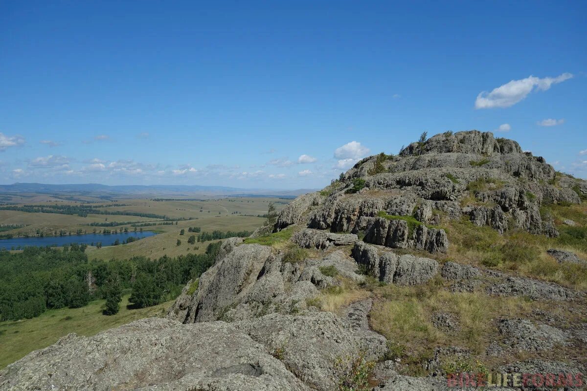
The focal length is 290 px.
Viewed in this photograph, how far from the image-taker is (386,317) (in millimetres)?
15078

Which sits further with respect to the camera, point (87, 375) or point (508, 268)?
point (508, 268)

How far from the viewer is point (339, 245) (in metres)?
25.8

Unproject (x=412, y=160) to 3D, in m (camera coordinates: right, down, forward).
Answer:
(16.35, -4.89, 39.75)

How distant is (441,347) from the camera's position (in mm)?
12172

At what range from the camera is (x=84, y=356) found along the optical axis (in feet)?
27.2

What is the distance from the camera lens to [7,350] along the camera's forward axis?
204 ft

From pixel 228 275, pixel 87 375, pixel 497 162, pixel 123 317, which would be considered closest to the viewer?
pixel 87 375

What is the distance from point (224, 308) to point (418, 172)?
25.5 metres

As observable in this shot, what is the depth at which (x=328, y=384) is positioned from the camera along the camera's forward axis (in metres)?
9.30

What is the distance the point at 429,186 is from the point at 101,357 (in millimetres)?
30249

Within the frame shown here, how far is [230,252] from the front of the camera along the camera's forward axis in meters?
27.3

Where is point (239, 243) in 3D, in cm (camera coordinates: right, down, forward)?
(-579, 521, 3117)

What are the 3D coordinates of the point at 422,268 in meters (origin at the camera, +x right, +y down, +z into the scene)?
(8.94, 5.04, 20.00)

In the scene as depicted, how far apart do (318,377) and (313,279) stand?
10.7 m

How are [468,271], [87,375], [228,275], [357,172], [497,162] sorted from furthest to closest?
[357,172] → [497,162] → [228,275] → [468,271] → [87,375]

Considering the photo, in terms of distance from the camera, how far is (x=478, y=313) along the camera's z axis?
14672 millimetres

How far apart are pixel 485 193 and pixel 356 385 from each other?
83.9 ft

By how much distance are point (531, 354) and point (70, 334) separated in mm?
17277

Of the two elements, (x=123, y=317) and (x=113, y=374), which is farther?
(x=123, y=317)

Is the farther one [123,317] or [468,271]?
[123,317]

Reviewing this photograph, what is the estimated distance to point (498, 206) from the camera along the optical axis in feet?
85.7

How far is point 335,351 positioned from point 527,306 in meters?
11.6
